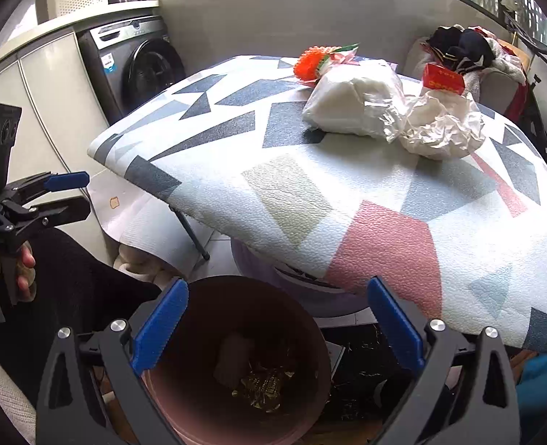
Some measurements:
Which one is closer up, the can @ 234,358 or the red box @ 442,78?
The red box is closer to the camera.

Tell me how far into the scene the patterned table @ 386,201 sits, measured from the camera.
It's 15.5 cm away.

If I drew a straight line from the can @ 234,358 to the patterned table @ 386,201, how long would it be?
I get 38.7 cm.

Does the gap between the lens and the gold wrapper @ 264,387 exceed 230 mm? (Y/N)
Y

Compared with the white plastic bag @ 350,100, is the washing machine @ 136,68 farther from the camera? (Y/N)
Y

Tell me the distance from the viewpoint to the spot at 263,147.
I'd estimate 21.7 cm.

